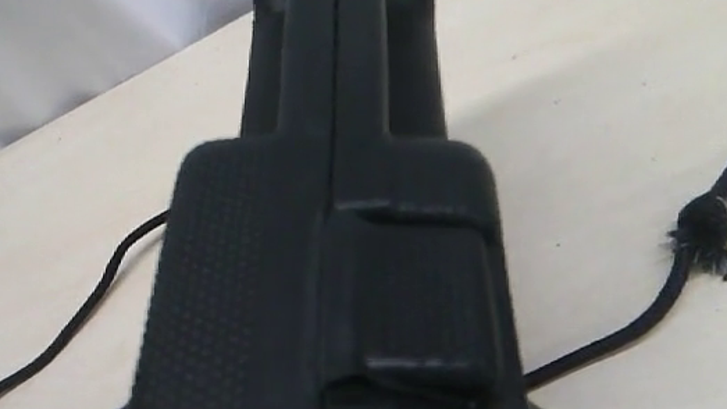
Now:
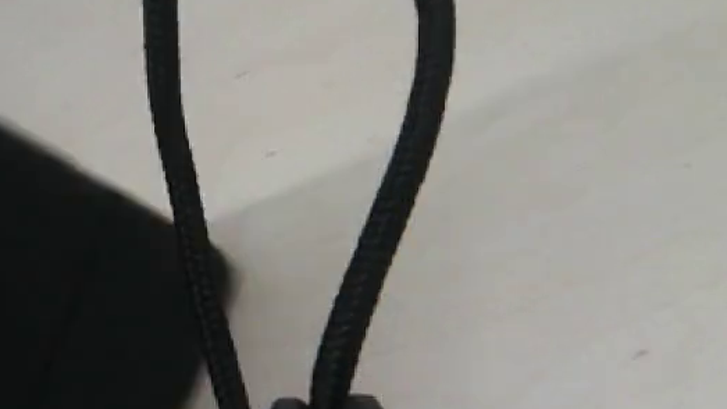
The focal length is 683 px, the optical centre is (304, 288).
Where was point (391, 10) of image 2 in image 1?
[657, 13]
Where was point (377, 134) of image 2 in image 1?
[667, 82]
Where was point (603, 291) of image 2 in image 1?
out of view
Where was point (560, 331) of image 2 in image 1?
out of view
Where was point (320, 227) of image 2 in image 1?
[636, 139]
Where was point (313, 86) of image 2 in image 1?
[605, 60]
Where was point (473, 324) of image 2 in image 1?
out of view
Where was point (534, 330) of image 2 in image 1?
out of view
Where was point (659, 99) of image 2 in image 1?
out of view
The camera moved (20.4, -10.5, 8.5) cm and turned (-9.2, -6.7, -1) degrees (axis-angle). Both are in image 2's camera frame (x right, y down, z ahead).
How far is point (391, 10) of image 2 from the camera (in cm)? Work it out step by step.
Match in image 1: (657, 13)
Lens distortion: small
Without the rotation = (657, 13) rotated by (9.2, 6.7, 1) degrees = (810, -144)
Shift in x = 810 - 391 = 419 px
Pixels from centre = 810 - 304 = 506 px
Depth = (focal length * move right - pixels from centre * move ahead) / shift = (683 * 20.4 - 506 * 8.5) / 419 = (13933.2 - 4301) / 419 = 9632.2 / 419 = 23.0 cm
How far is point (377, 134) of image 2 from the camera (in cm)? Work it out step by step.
Match in image 1: (667, 82)
Lens distortion: small
Without the rotation = (667, 82) rotated by (9.2, 6.7, 1) degrees = (812, -59)
Shift in x = 812 - 377 = 435 px
Pixels from centre = 812 - 304 = 508 px
Depth = (focal length * move right - pixels from centre * move ahead) / shift = (683 * 20.4 - 508 * 8.5) / 435 = (13933.2 - 4318) / 435 = 9615.2 / 435 = 22.1 cm
